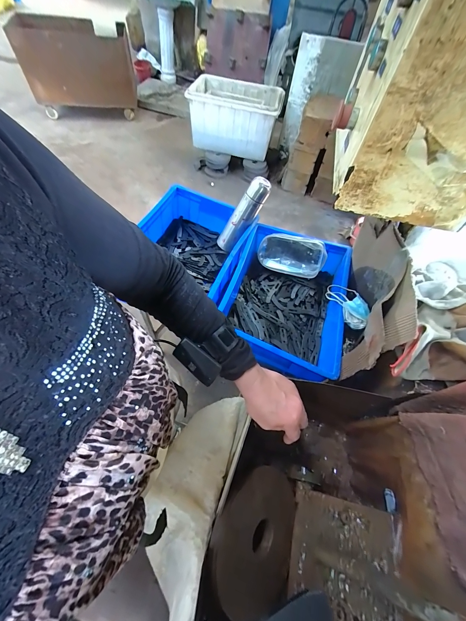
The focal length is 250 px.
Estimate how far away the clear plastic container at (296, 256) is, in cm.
78.0
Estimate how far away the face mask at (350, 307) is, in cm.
62.3
